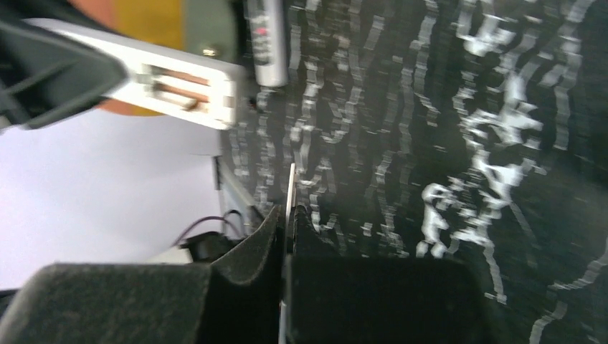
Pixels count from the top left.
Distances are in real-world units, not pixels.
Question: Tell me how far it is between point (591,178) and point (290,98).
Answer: Around 0.313 m

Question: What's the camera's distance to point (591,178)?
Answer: Around 0.155 m

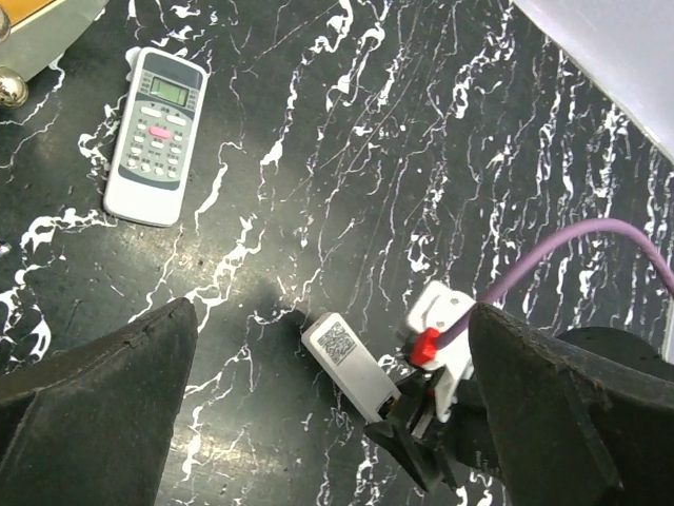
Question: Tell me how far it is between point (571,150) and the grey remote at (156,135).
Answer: Around 0.554 m

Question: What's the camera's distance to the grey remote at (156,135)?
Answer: Around 0.346 m

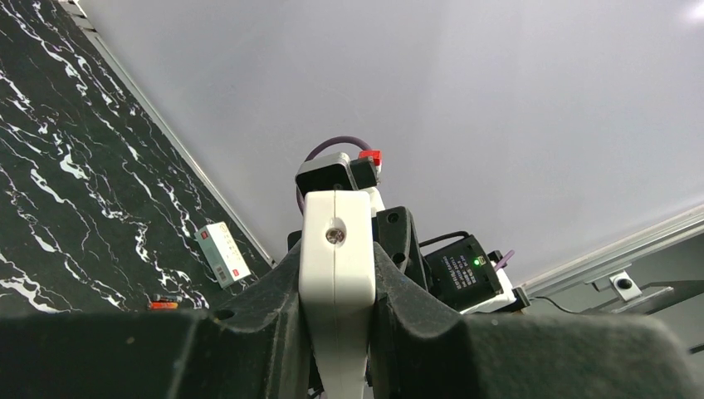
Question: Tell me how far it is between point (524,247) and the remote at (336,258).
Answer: Around 0.825 m

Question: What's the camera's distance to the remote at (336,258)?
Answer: Around 0.095 m

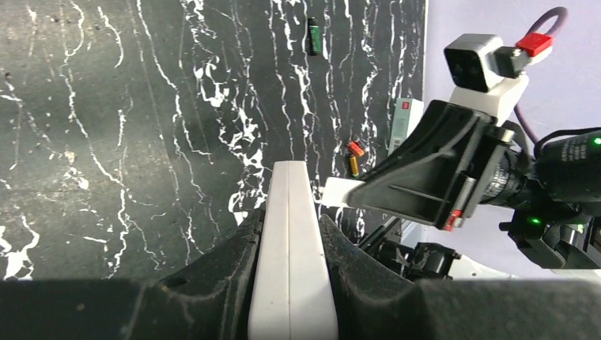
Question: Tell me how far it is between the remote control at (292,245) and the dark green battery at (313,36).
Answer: Around 0.361 m

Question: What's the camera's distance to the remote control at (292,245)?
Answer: Around 0.097 m

